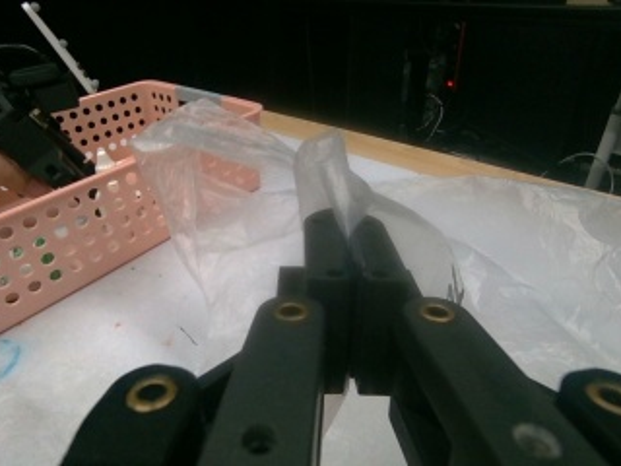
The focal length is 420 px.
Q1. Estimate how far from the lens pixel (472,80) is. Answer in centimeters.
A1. Pixel (472,80) sits about 184.7cm away.

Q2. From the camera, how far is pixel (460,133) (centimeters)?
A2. It's 194.3cm away.

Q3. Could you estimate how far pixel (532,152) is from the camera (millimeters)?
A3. Close to 1672mm.

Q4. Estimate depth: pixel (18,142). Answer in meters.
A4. Approximately 0.310m.

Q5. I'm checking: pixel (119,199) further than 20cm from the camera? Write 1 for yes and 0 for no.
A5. 1

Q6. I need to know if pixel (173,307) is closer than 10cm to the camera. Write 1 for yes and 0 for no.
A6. 0

